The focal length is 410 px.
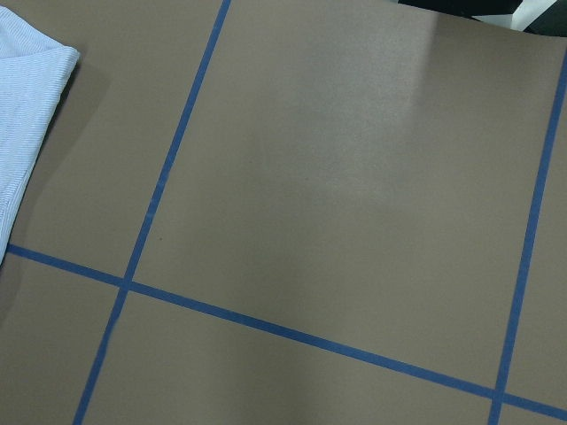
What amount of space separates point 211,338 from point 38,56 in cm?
38.4

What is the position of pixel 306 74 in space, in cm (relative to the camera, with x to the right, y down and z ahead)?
(2.5, -15.8, 47.5)

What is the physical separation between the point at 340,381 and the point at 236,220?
0.20m

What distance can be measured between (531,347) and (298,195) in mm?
284

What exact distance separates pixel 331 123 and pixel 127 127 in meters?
0.23

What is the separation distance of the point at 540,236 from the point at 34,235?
1.804 ft

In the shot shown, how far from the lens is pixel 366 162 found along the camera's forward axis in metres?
0.45

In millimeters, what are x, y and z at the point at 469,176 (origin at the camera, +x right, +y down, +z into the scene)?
(202, -38, 446)

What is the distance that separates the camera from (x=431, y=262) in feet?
1.42

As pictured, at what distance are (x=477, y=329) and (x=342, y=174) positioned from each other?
0.695 ft

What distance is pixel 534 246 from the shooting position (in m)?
0.43

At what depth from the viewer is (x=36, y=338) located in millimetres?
435

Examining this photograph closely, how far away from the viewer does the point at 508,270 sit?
0.43m

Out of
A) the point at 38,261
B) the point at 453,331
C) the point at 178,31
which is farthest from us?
the point at 178,31

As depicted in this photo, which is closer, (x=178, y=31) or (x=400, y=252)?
(x=400, y=252)

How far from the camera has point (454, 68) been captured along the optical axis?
0.47 meters

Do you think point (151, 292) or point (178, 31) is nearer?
point (151, 292)

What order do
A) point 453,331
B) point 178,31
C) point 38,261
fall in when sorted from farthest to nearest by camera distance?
point 178,31, point 38,261, point 453,331

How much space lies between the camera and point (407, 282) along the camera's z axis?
0.43 meters

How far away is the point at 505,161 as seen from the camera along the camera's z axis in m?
0.45

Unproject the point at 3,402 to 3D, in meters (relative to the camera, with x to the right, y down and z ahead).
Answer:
(-0.295, 0.200, 0.425)

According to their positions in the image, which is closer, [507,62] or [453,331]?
[453,331]

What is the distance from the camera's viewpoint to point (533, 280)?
42.4 centimetres
